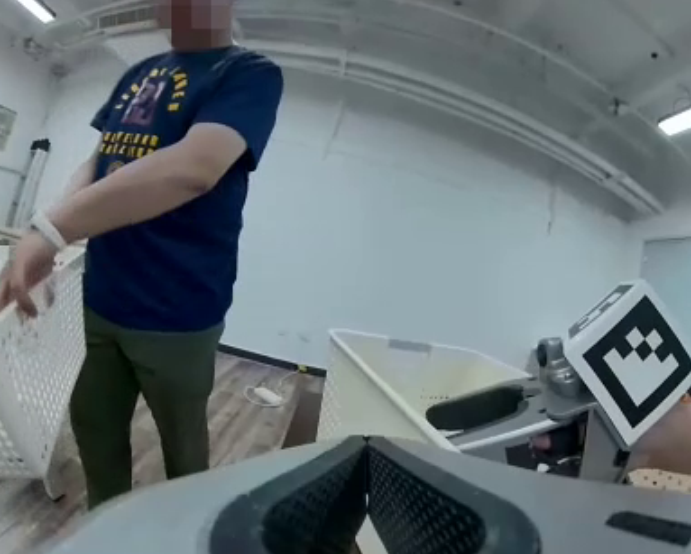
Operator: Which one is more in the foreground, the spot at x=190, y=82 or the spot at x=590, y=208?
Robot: the spot at x=190, y=82
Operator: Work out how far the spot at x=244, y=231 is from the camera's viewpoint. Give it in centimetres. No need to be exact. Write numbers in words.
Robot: two hundred forty-seven centimetres
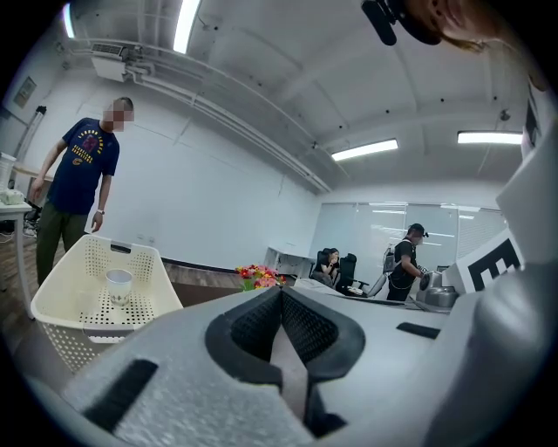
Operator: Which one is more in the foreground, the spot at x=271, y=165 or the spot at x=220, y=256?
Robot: the spot at x=220, y=256
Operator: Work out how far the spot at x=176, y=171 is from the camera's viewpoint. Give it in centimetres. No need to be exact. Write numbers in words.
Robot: one hundred eighty-five centimetres
